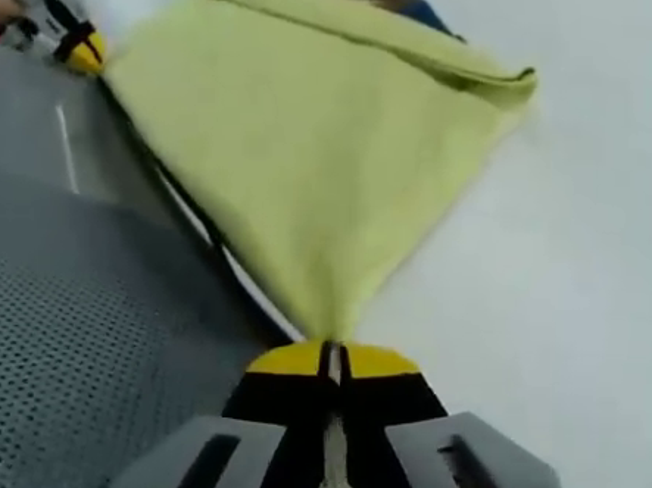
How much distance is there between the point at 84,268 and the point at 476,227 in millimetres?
239

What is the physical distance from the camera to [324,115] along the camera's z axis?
0.507 feet

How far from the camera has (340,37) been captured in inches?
7.01

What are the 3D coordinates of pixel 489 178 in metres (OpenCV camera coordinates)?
(0.079, -0.030, 0.133)

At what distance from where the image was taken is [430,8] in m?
0.171

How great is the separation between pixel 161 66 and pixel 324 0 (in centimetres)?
14.7

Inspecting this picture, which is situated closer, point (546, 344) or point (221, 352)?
point (546, 344)

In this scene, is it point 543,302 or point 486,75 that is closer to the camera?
point 543,302

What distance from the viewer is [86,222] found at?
18.2 centimetres

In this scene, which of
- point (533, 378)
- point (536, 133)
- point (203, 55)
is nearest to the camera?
point (533, 378)

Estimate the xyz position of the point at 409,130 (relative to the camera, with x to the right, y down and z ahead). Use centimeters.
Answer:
(4.1, -5.5, 14.1)

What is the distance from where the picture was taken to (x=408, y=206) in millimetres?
131

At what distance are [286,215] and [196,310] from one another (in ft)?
0.222

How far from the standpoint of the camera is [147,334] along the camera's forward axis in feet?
0.479

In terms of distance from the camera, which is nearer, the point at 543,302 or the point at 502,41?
the point at 543,302

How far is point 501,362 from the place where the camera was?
0.110 metres

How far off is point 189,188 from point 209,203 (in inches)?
0.75

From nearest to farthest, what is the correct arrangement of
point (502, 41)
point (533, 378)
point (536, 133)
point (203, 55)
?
1. point (533, 378)
2. point (536, 133)
3. point (502, 41)
4. point (203, 55)

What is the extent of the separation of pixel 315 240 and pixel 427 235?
0.160ft

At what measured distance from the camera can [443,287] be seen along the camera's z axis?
12.5cm

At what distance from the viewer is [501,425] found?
0.102 meters

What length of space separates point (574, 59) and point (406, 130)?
161 millimetres

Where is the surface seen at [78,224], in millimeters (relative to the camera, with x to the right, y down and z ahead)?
(-189, -8, 183)
